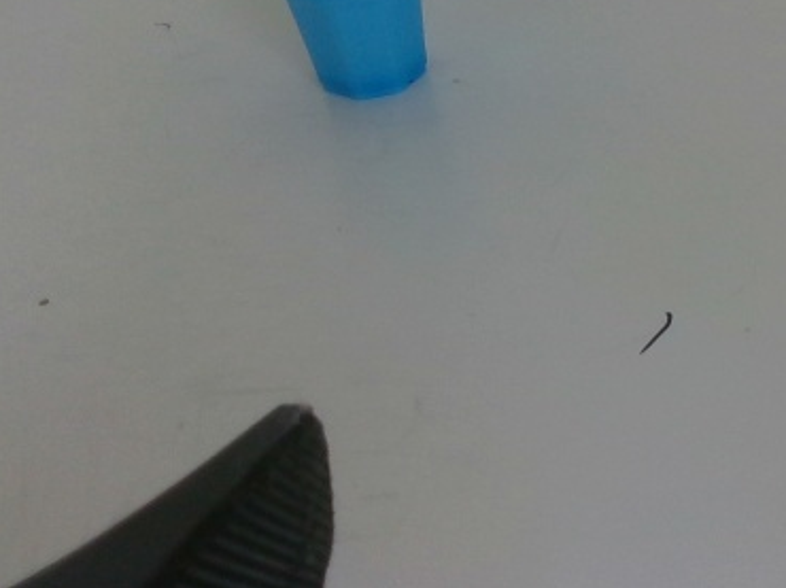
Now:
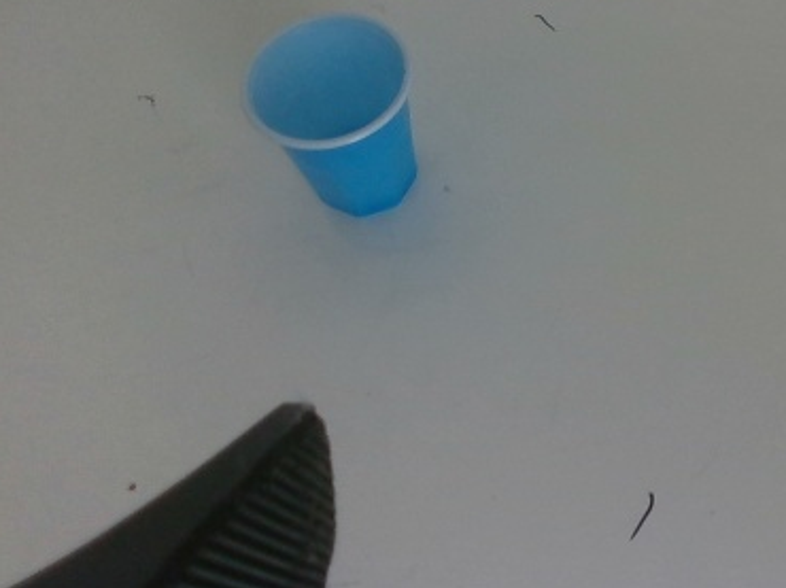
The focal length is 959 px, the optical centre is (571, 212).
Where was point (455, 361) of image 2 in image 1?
[444, 205]
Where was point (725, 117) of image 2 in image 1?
[759, 31]
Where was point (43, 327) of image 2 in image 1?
out of view
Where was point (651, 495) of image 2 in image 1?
[668, 314]
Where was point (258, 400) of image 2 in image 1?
[212, 234]
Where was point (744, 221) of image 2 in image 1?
[782, 100]
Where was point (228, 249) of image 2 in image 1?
[213, 122]
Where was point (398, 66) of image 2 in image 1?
out of view
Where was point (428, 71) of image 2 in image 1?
[450, 6]
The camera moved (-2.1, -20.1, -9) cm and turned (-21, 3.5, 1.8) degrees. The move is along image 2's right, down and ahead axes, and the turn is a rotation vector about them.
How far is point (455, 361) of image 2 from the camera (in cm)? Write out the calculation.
In image 1: (444, 205)
Lens distortion: small
With the camera's turn undone = (444, 205) rotated by (21, -3.5, -1.8) degrees = (365, -161)
Shift in y = -161 - 361 = -522 px
Pixels from centre = -161 - 212 = -373 px
Depth = (focal length * move down - pixels from centre * move ahead) / shift = (959 * (-20.1) - (-373) * (-9)) / (-522) = (-19275.9 - 3357) / (-522) = -22632.9 / (-522) = 43.4 cm
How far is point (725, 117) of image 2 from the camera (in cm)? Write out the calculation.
In image 1: (759, 31)
Lens distortion: small
With the camera's turn undone = (759, 31) rotated by (21, -3.5, -1.8) degrees = (710, -382)
Shift in y = -382 - 117 = -499 px
Pixels from centre = -382 - 212 = -594 px
Depth = (focal length * move down - pixels from centre * move ahead) / shift = (959 * (-20.1) - (-594) * (-9)) / (-499) = (-19275.9 - 5346) / (-499) = -24621.9 / (-499) = 49.3 cm
